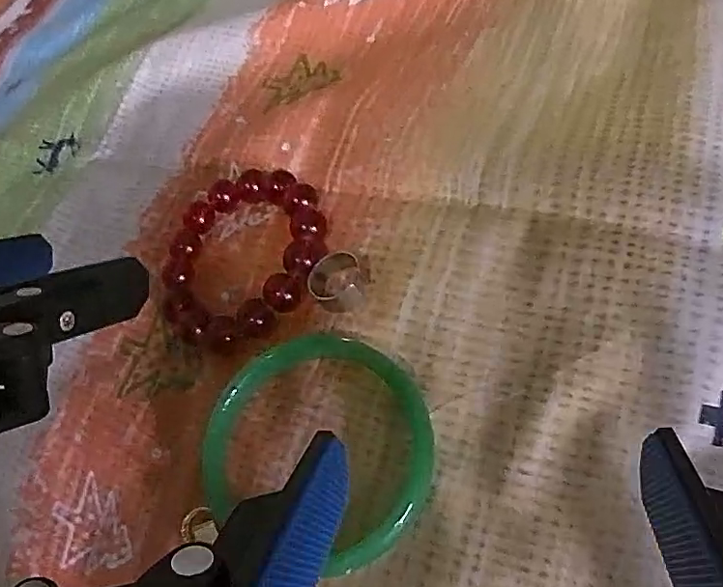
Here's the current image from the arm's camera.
Operator: Report the depth value at the spot at pixel (x=278, y=564). A rough figure will do. Say it as you would aloud.
Robot: Eighty-five millimetres
Operator: Can you tell how far the spot at pixel (x=596, y=420) is from the camera? A rough figure will do. Say it as you would aloud.
Robot: One hundred fifty millimetres
Operator: I want to know how far the spot at pixel (x=294, y=410) is from the camera. A rough figure will do. Say it as you would aloud.
Robot: One hundred eighty-two millimetres
Operator: depth of the spot at pixel (x=657, y=580)
A rough figure will do. Say it as you would aloud.
Robot: One hundred twenty-five millimetres
Operator: Please determine whether the spot at pixel (x=669, y=57) is closer to the camera than the spot at pixel (x=430, y=7). (yes/no)
Robot: Yes
Operator: Say whether the spot at pixel (x=490, y=163) is located less than 420 millimetres from the camera that shot this. (yes/no)
Robot: Yes
